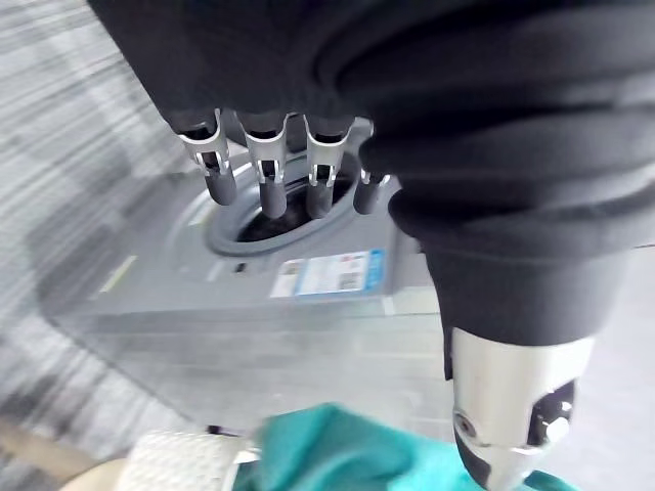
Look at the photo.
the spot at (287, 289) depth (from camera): 37 cm
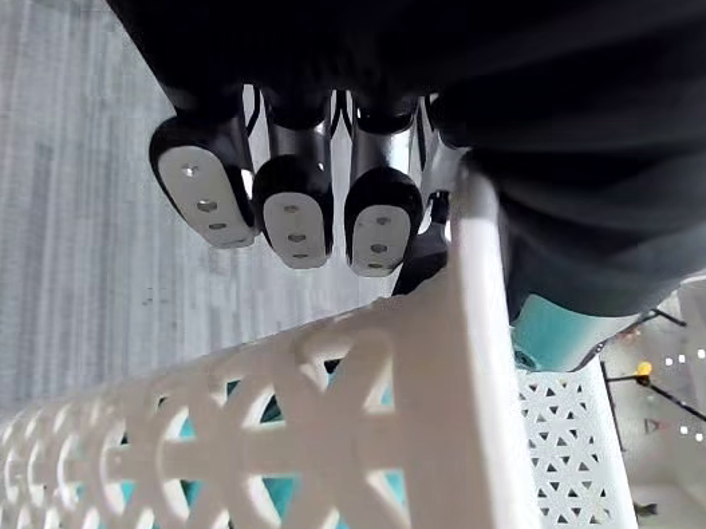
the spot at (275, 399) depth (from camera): 10 cm
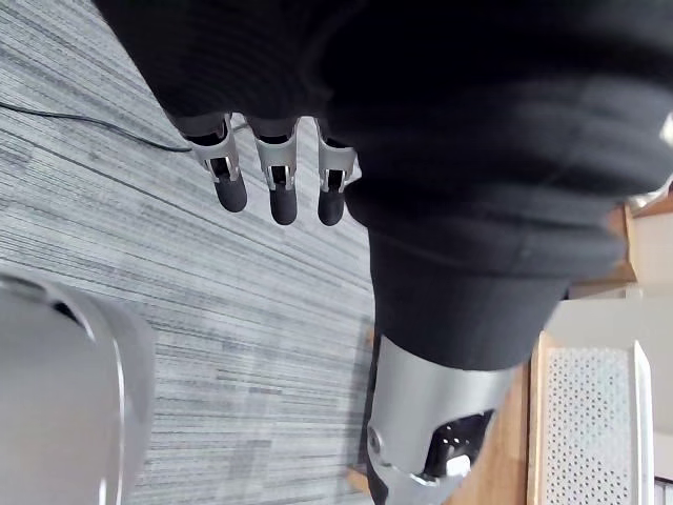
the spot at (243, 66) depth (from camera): 7 cm
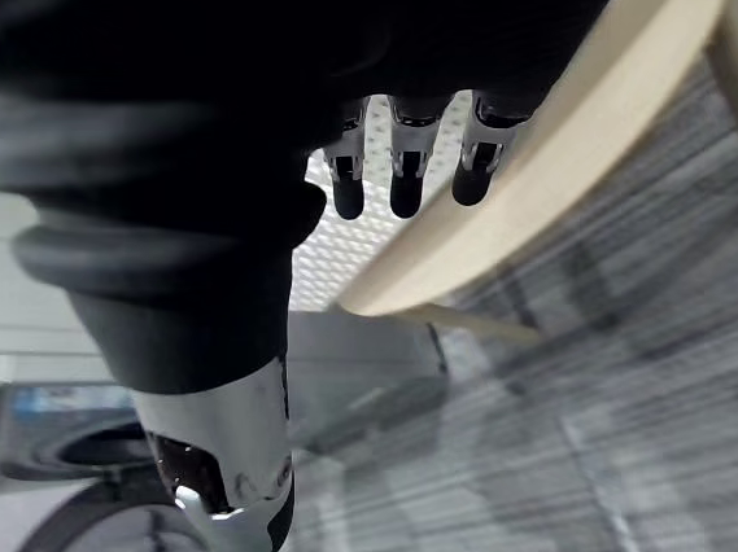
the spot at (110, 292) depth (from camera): 6 cm
